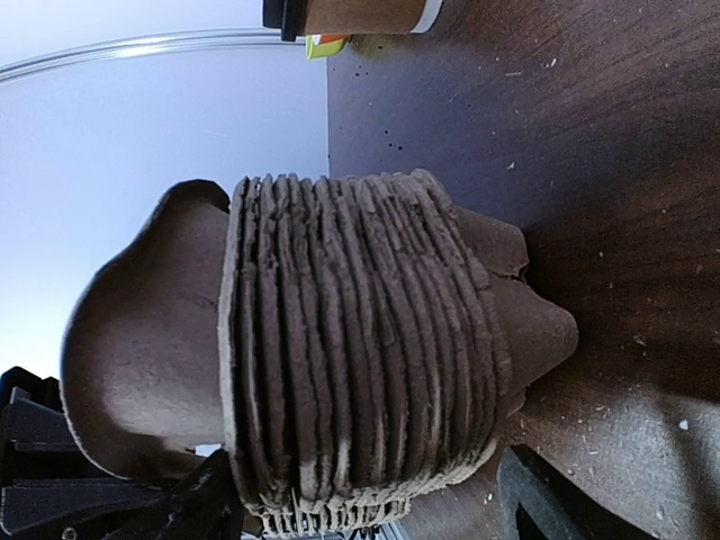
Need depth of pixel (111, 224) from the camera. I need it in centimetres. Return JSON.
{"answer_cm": 59.6}
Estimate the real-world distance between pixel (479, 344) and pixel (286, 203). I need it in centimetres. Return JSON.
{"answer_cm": 5.8}
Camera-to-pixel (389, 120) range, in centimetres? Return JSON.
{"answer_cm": 29.9}
